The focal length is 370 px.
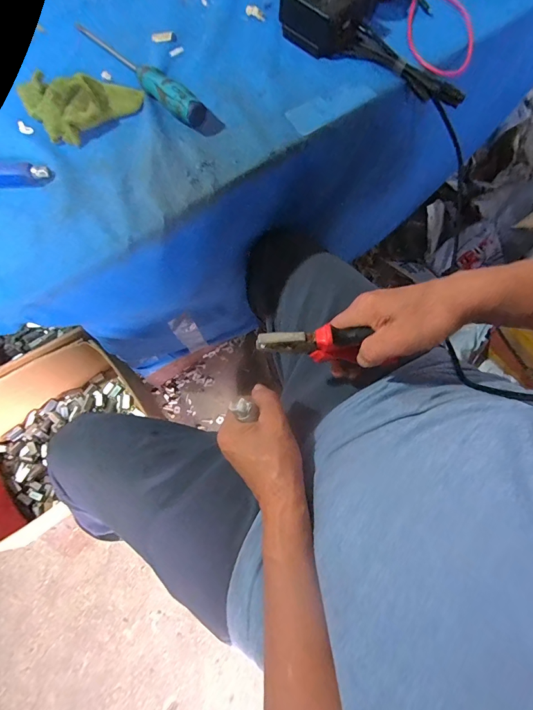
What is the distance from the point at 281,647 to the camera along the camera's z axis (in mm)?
276

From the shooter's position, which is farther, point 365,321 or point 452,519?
point 365,321

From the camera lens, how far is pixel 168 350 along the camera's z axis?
786 mm

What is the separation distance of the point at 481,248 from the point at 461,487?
0.860 m

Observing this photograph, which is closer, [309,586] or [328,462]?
[309,586]

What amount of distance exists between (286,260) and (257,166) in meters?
0.207

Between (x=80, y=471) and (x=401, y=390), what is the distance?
375 mm

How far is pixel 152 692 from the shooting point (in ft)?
2.555

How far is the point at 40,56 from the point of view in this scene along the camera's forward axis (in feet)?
1.589

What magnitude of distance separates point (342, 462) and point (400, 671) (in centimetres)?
14.1

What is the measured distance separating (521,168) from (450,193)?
0.151 m

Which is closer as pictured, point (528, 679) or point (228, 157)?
point (528, 679)

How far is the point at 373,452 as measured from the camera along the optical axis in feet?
1.016

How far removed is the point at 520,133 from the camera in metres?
0.830

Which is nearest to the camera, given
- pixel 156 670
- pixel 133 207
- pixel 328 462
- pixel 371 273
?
pixel 328 462

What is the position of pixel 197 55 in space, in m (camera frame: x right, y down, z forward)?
(-0.087, -0.375, 0.468)

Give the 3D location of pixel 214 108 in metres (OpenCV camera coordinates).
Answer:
(-0.061, -0.291, 0.441)

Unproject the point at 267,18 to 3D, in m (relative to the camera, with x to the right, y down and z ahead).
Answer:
(0.001, -0.438, 0.488)

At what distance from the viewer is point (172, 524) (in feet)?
1.298

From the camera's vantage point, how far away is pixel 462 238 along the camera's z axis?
98.6cm

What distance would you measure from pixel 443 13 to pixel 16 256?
606mm

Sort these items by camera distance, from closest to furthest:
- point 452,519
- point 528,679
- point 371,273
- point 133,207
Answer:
point 528,679 < point 452,519 < point 133,207 < point 371,273

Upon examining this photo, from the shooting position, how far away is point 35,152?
0.413 metres
